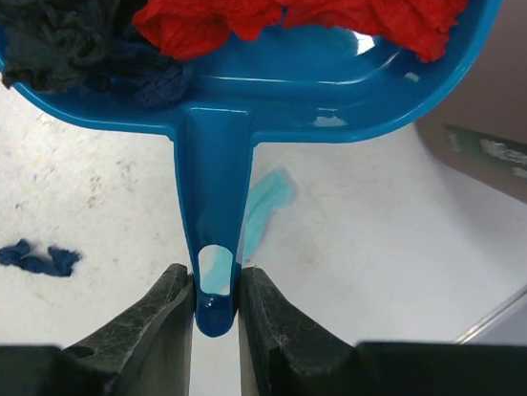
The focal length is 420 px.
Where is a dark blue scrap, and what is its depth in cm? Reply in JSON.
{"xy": [14, 254], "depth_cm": 36.5}
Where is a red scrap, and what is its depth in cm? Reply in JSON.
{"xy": [186, 23], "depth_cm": 9.5}
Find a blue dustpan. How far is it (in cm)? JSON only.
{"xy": [315, 84], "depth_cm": 11.6}
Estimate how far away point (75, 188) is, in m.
0.360
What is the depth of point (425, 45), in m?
0.096
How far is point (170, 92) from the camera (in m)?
0.108
